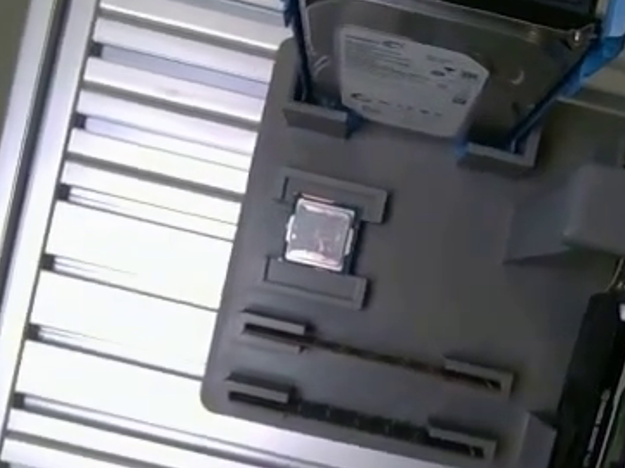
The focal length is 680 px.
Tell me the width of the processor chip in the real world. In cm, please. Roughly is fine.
4 centimetres
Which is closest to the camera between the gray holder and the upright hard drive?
the upright hard drive
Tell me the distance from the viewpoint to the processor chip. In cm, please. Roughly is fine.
35 centimetres
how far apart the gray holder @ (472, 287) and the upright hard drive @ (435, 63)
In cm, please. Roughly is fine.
14 centimetres
